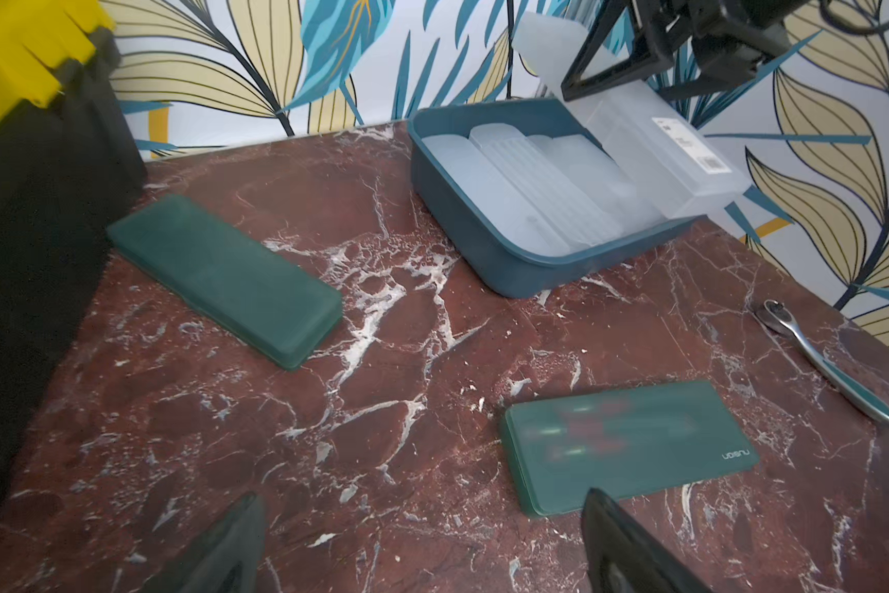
Input: Okay, and how long is the dark green case located at (234, 282) in cm? Digits only.
Output: 19.9
Input: How broad is the dark green case located at (234, 282) in cm? Digits only.
Output: 7.4
